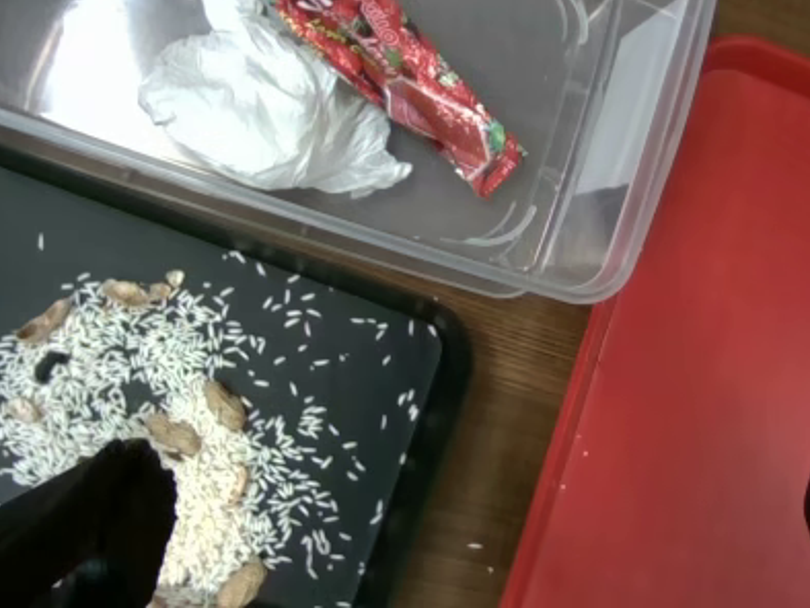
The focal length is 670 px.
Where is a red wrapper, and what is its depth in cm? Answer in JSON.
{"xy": [397, 64], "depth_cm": 31.8}
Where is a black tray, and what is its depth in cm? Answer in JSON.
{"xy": [348, 362], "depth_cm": 31.7}
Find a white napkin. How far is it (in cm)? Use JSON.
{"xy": [266, 116], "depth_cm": 27.8}
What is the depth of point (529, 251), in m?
0.334
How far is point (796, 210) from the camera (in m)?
0.363
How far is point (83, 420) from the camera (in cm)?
29.5
